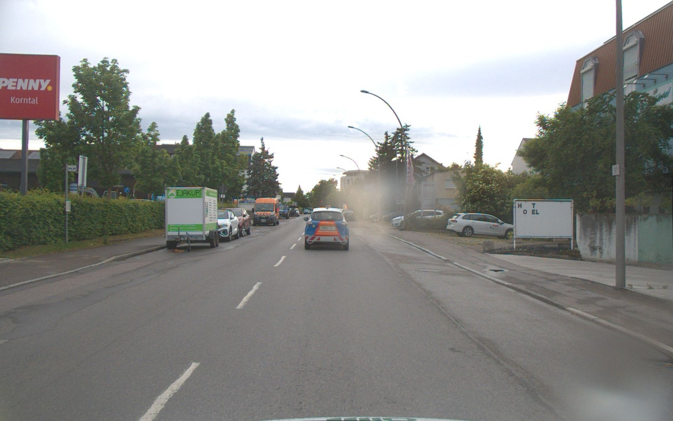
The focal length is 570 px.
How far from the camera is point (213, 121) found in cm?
4624

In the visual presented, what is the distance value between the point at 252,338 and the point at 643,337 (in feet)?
16.5

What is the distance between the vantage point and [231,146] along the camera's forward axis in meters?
56.8

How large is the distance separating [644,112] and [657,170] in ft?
9.41

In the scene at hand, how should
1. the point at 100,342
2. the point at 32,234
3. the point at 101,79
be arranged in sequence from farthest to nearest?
the point at 101,79 > the point at 32,234 > the point at 100,342

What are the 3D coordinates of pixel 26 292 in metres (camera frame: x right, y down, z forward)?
(-6.05, 1.56, 10.87)

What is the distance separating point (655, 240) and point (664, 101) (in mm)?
8312

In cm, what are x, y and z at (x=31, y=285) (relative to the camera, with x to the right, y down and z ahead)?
(-649, 156, 1182)

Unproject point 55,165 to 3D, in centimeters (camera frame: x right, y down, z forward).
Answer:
(-3051, -428, 6033)

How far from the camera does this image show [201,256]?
18.7 metres

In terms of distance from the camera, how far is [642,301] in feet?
32.4

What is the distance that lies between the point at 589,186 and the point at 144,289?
1839cm

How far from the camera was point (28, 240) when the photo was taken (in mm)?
17738

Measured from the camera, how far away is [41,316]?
833 cm

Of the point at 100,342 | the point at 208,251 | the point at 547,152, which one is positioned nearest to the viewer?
the point at 100,342

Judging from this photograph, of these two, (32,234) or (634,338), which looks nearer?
(634,338)

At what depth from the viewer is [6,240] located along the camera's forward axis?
16.5 metres

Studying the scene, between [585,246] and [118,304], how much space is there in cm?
1828

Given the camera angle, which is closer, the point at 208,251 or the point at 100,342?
the point at 100,342

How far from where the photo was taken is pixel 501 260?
741 inches

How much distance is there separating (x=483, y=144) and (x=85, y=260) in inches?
2518

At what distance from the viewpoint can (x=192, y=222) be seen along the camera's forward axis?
22.0 metres

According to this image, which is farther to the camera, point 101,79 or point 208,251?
point 101,79
